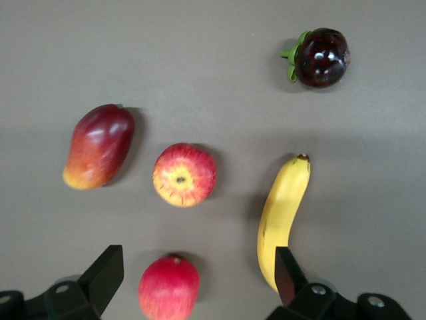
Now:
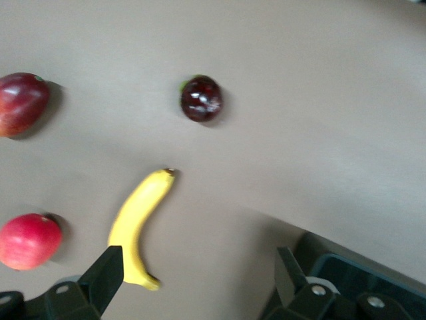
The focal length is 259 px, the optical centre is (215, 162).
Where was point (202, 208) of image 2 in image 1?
[348, 187]
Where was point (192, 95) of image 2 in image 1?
[314, 56]
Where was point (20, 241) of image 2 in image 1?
[168, 293]
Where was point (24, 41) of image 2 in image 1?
[82, 74]
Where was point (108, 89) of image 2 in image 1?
[193, 91]
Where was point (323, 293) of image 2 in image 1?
on the gripper
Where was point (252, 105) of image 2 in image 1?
[373, 45]
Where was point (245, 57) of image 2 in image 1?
out of view
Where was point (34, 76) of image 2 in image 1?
[114, 105]
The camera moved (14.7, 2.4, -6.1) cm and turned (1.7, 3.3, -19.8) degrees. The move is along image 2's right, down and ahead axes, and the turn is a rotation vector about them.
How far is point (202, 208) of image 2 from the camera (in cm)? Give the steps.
In image 1: (348, 187)
Lens distortion: small
Without the rotation = (348, 187) rotated by (-1.7, -3.3, 19.8) degrees = (314, 234)
Parallax in x = 314 - 202 = 112 px
Pixels from centre = 314 - 215 = 99 px
Depth = (focal length · move right - pixels from centre · move ahead) / parallax = (259 · 14.7 - 99 · (-6.1)) / 112 = (3807.3 - (-603.9)) / 112 = 4411.2 / 112 = 39.4 cm
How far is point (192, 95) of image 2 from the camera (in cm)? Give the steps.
In image 1: (314, 56)
Lens distortion: small
Without the rotation = (314, 56) rotated by (-1.7, -3.3, 19.8) degrees = (324, 103)
Parallax in x = 324 - 192 = 132 px
Pixels from centre = 324 - 215 = 109 px
Depth = (focal length · move right - pixels from centre · move ahead) / parallax = (259 · 14.7 - 109 · (-6.1)) / 132 = (3807.3 - (-664.9)) / 132 = 4472.2 / 132 = 33.9 cm
